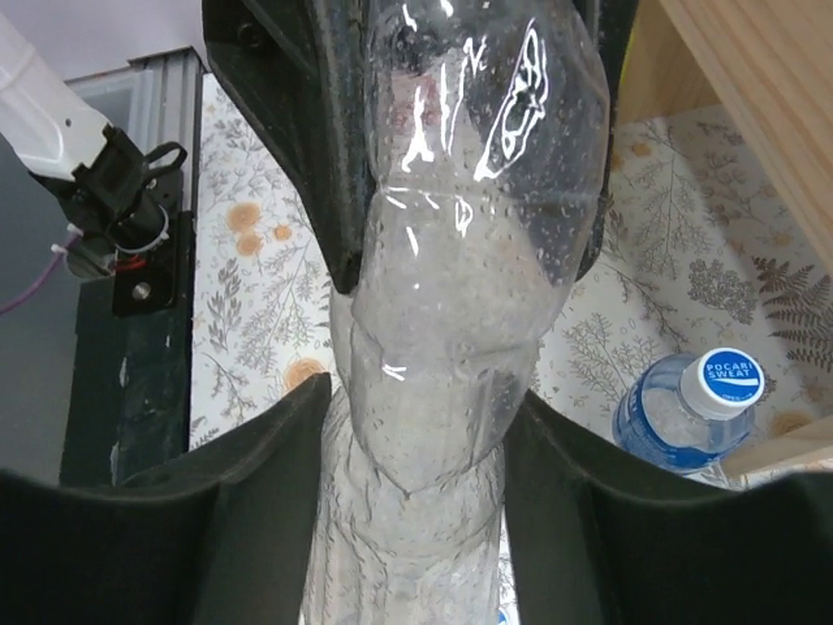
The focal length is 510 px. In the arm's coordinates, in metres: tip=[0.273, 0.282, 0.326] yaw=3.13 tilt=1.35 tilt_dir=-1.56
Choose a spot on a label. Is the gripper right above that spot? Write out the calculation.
Label: at (730, 371)
Going straight down, the gripper lands at: (412, 383)
Gap right in the picture ≈ 0.139 m
Gap up in the picture ≈ 0.036 m
Picture right, in the arm's axes = (cos(yaw), sin(yaw)) = (cos(3.13), sin(3.13)) = (-1.000, 0.012)
Picture up, in the arm's axes = (-sin(yaw), cos(yaw)) = (-0.012, -1.000)
Move = gap right · picture right + gap up · picture up = 0.139 · (-1.000, 0.012) + 0.036 · (-0.012, -1.000) = (-0.139, -0.034) m
Target = tip + move = (0.273, 0.282) + (-0.139, -0.034) = (0.134, 0.248) m
Distance to move = √((-0.139)² + (-0.034)²) = 0.143 m
Lined up (within 0.02 m)? 0.143 ≥ 0.02, so no
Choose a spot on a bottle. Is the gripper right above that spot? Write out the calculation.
Bottle: at (686, 413)
Going straight down, the gripper lands at: (412, 383)
Gap right in the picture ≈ 0.127 m
Gap up in the picture ≈ 0.025 m, after correcting for the viewing angle (in raw pixels, the point is below the landing spot)
Picture right, in the arm's axes = (cos(yaw), sin(yaw)) = (cos(3.13), sin(3.13)) = (-1.000, 0.012)
Picture up, in the arm's axes = (-sin(yaw), cos(yaw)) = (-0.012, -1.000)
Move = gap right · picture right + gap up · picture up = 0.127 · (-1.000, 0.012) + 0.025 · (-0.012, -1.000) = (-0.127, -0.023) m
Target = tip + move = (0.273, 0.282) + (-0.127, -0.023) = (0.146, 0.259) m
Distance to move = √((-0.127)² + (-0.023)²) = 0.129 m
Lined up (within 0.02 m)? 0.129 ≥ 0.02, so no
